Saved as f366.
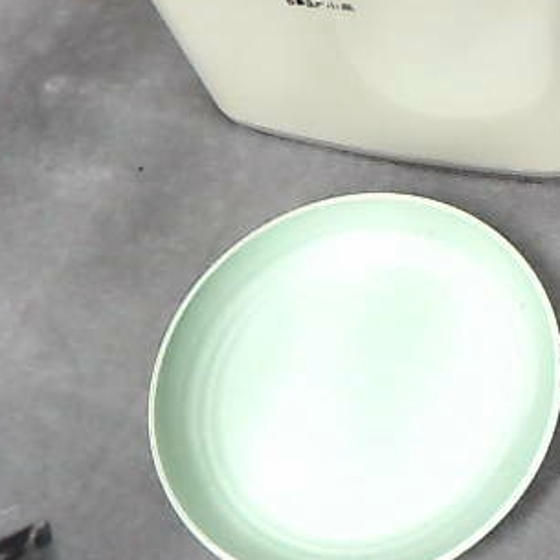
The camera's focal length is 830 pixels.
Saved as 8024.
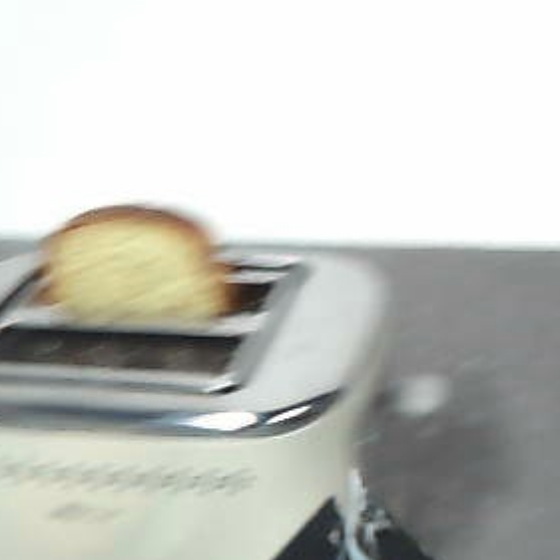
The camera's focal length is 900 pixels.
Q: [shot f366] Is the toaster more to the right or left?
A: Right
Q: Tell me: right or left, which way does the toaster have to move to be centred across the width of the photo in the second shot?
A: Right
